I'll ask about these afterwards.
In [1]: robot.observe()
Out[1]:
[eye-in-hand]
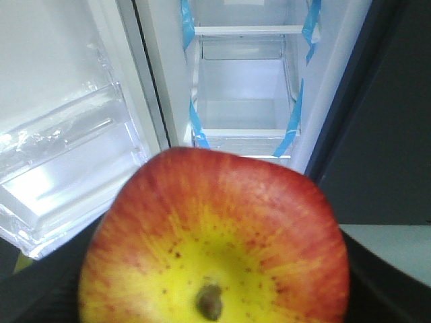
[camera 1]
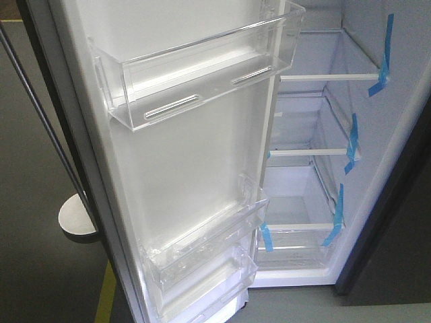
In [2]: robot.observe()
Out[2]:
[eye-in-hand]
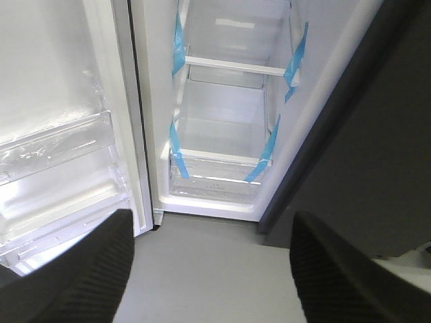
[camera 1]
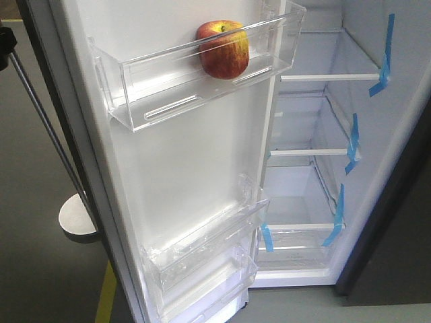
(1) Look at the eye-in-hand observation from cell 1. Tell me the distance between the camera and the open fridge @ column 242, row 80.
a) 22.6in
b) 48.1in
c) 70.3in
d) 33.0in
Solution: b)
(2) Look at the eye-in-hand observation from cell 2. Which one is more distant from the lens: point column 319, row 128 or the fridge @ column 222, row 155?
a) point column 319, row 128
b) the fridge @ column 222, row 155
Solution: b)
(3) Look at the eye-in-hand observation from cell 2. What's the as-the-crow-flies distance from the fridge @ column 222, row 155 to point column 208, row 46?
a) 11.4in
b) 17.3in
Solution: b)
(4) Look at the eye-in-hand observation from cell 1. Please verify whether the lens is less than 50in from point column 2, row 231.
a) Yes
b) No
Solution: a)
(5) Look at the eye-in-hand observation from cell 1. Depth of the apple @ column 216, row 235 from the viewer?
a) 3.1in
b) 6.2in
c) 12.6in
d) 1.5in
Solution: a)
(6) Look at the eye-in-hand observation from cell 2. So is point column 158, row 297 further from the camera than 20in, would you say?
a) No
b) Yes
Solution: b)
